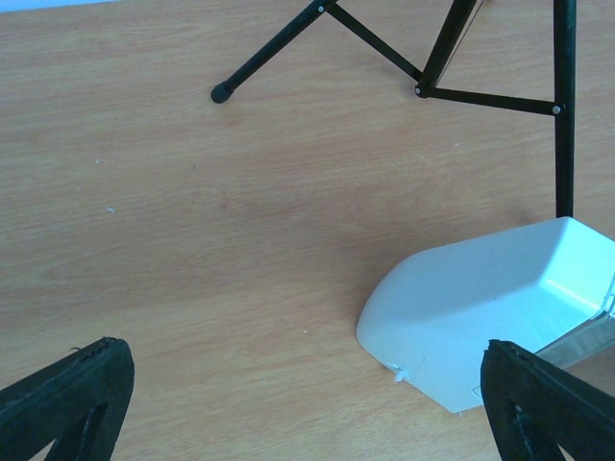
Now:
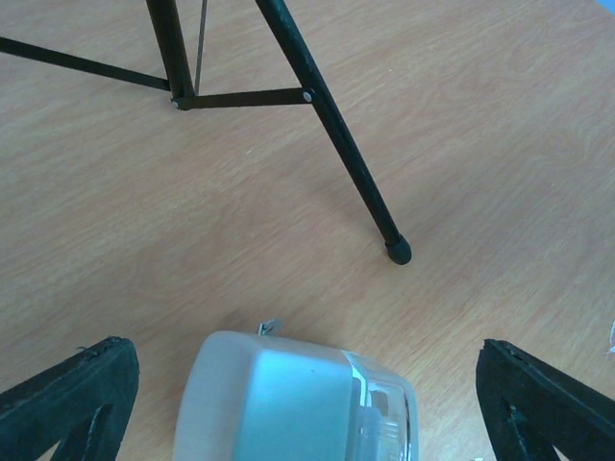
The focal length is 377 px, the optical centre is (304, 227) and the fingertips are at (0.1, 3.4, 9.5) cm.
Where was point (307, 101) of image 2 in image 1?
[554, 113]
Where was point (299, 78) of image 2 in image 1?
[555, 92]
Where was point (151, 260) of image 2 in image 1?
[366, 196]
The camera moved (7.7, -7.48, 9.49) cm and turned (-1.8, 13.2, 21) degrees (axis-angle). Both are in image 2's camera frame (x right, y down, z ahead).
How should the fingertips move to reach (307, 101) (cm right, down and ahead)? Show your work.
In image 1: (554, 113)
Lens distortion: small
Without the rotation = (554, 113) rotated by (1.8, -13.2, -21) degrees = (396, 52)
Disparity in x = 396 − 307 = 89 px
Pixels from centre = 396 − 304 = 92 px
Depth = (focal length × move right − pixels from centre × move ahead) ÷ disparity = (377 × 7.7 − 92 × 9.49) ÷ 89 = (2902.9 − 873.08) ÷ 89 = 2029.82 ÷ 89 = 22.8 cm
Right of the camera = (x − centre x) × depth ÷ focal length = (307 − 304) × 22.8 ÷ 377 = 0.2 cm
Down from the camera = (y − centre y) × depth ÷ focal length = (101 − 227) × 22.8 ÷ 377 = -7.6 cm
From the fingertips = (right, down, depth) − fingertips = (0.2, -7.6, 22.8) − (0.1, 3.4, 9.5) = (0.1, -11.0, 13.3) cm
Between the fingers? no
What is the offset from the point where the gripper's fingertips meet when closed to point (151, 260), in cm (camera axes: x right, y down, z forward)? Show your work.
In image 1: (366, 196)
Lens distortion: small
Without the rotation = (366, 196) rotated by (1.8, -13.2, -21) degrees = (263, 180)
Disparity in x = 263 − 151 = 112 px
Pixels from centre = 263 − 304 = -41 px
Depth = (focal length × move right − pixels from centre × move ahead) ÷ disparity = (377 × 7.7 − (-41) × 9.49) ÷ 112 = (2902.9 − (-389.09)) ÷ 112 = 3291.99 ÷ 112 = 29.4 cm
Right of the camera = (x − centre x) × depth ÷ focal length = (151 − 304) × 29.4 ÷ 377 = -11.9 cm
Down from the camera = (y − centre y) × depth ÷ focal length = (260 − 227) × 29.4 ÷ 377 = 2.6 cm
From the fingertips = (right, down, depth) − fingertips = (-11.9, 2.6, 29.4) − (0.1, 3.4, 9.5) = (-12.0, -0.8, 19.9) cm
Between the fingers? no
